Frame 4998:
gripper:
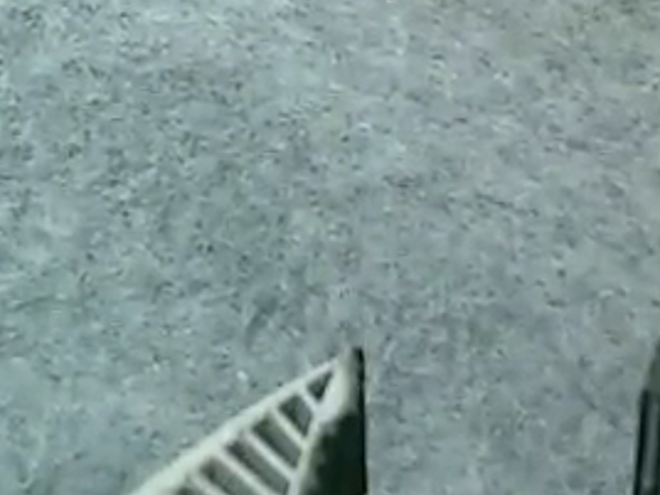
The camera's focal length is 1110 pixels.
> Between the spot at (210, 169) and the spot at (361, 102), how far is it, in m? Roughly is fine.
0.04 meters
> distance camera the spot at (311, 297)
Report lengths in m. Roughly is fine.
0.22 meters
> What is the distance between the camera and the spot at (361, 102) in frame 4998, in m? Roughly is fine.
0.25 meters
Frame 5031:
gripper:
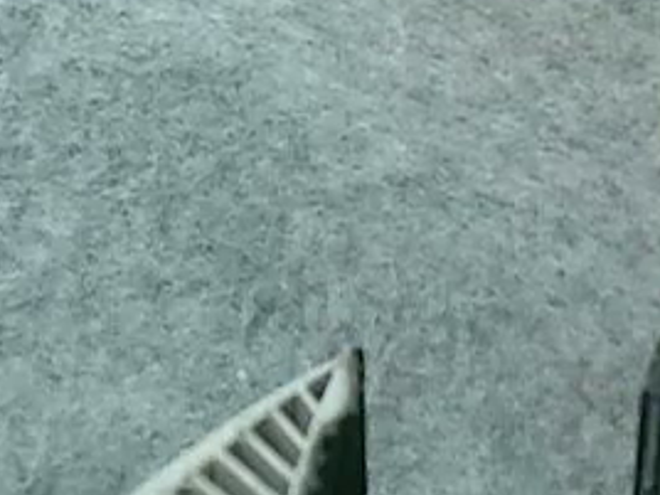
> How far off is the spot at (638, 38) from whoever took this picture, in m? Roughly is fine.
0.27 meters
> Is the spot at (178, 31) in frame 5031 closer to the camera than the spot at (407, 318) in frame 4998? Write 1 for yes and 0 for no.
0
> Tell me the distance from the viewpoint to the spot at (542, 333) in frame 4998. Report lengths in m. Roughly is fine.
0.22 meters
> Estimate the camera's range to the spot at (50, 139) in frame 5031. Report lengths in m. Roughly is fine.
0.24 meters
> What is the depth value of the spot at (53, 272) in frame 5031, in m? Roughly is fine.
0.22 meters
